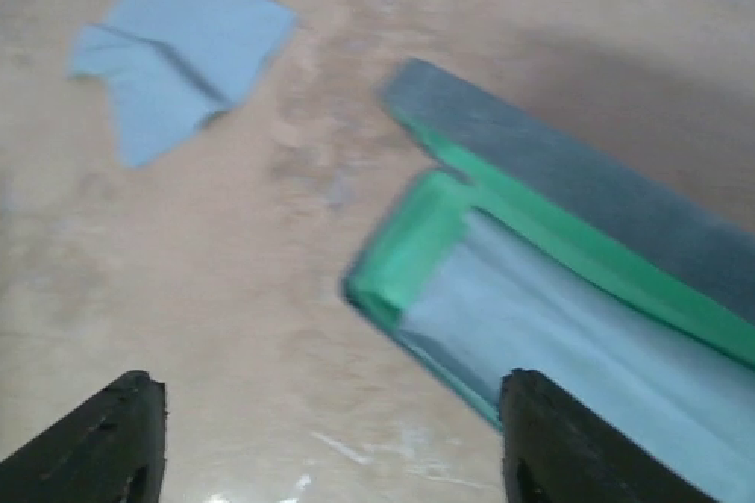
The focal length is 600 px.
Please say if the light-blue cloth near column 182, row 49 is on the left or right of the tool. left
how far forward must the claw go to be level with the light-blue cloth near column 182, row 49
Roughly is fine. Say it as you would aloud. twenty-seven centimetres
